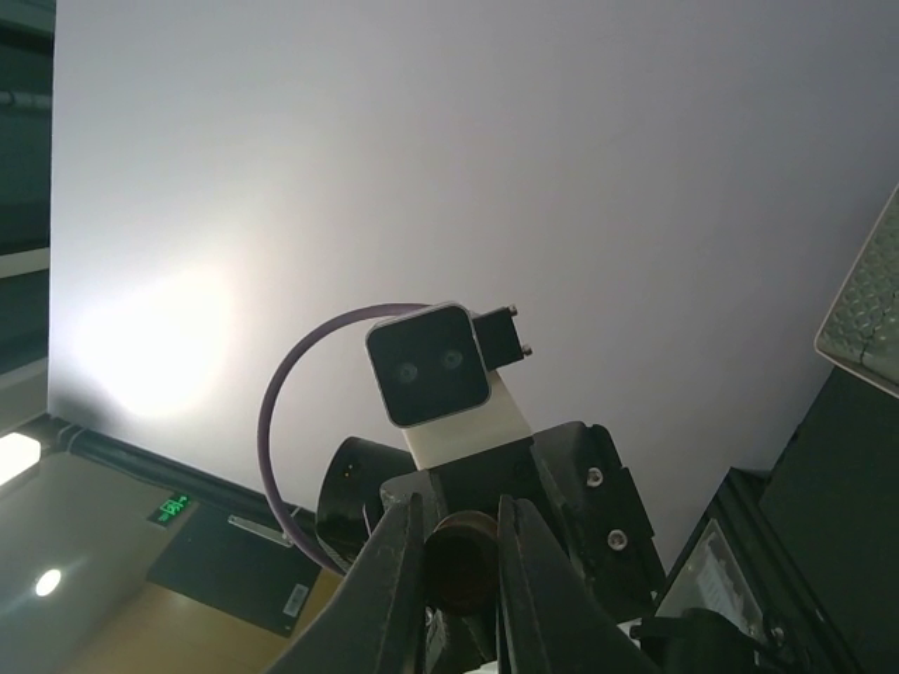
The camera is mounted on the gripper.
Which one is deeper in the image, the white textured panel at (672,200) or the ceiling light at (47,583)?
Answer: The ceiling light is the farther one.
